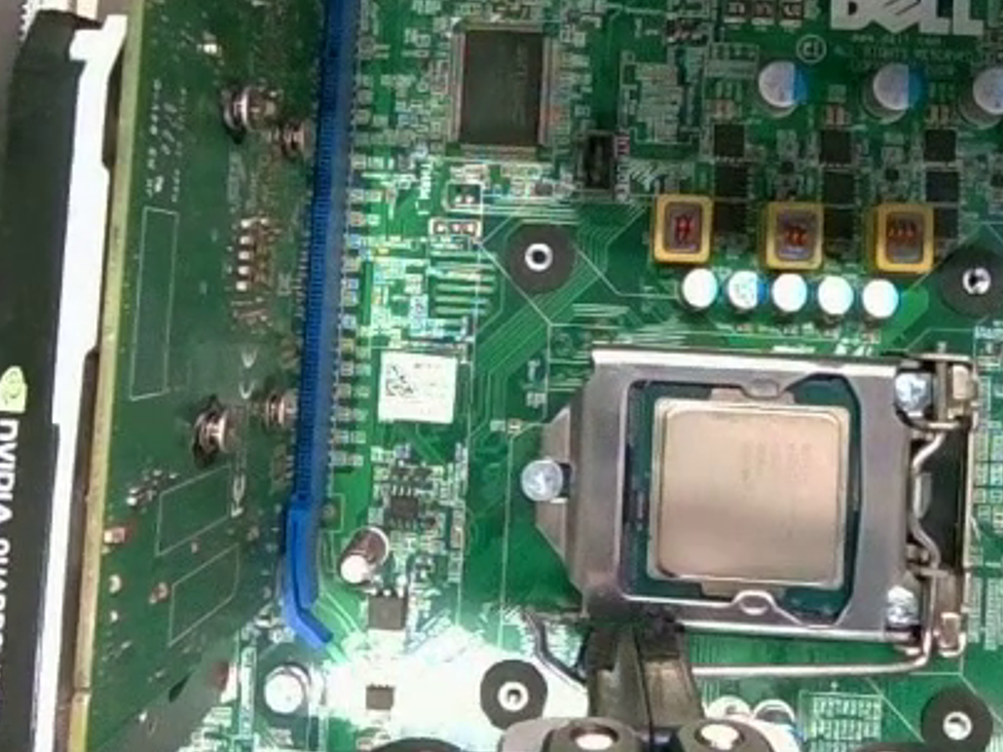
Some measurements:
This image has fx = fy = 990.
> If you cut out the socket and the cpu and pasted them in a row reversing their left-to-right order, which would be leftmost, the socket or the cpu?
the socket
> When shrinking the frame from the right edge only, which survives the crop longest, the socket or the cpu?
the cpu
